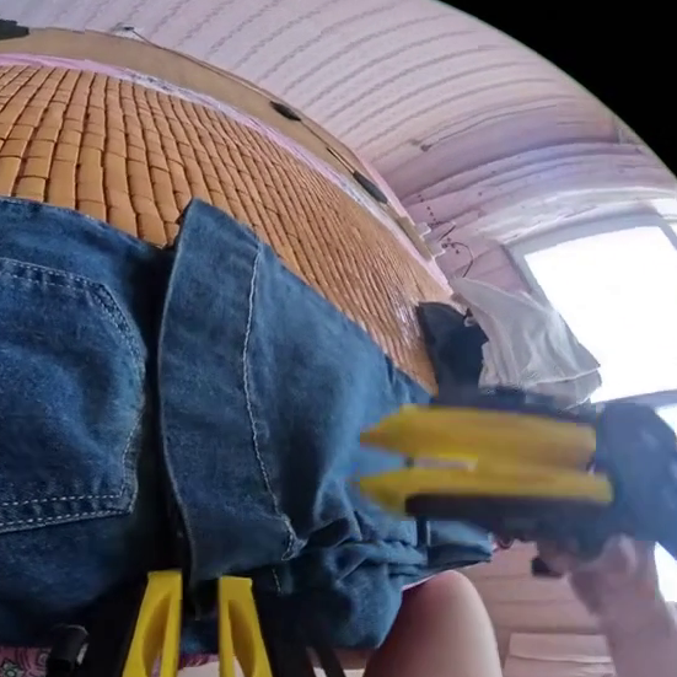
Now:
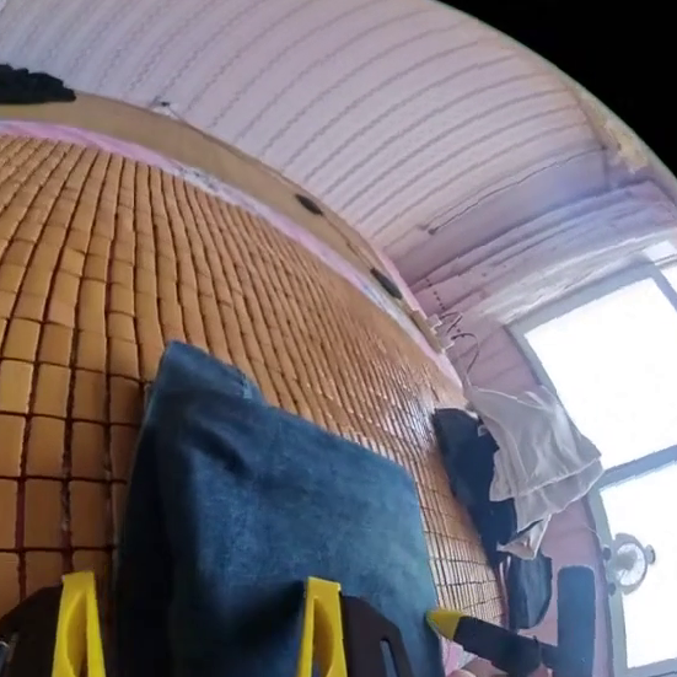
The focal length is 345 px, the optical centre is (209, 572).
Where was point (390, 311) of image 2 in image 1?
[373, 212]
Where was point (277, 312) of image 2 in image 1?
[223, 183]
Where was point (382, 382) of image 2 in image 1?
[354, 262]
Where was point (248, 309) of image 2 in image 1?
[187, 177]
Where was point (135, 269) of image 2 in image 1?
[56, 148]
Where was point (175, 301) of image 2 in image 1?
[96, 168]
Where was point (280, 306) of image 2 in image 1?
[228, 179]
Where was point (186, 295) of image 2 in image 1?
[111, 164]
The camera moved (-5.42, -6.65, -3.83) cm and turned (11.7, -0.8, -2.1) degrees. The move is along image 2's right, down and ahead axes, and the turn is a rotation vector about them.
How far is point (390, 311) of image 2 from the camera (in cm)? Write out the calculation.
Same point in image 1: (373, 212)
Lens distortion: too large to triangulate
Estimated depth ≈ 81.1 cm
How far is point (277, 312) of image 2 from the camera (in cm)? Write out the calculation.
Same point in image 1: (223, 183)
Lens distortion: too large to triangulate
Estimated depth ≈ 39.2 cm
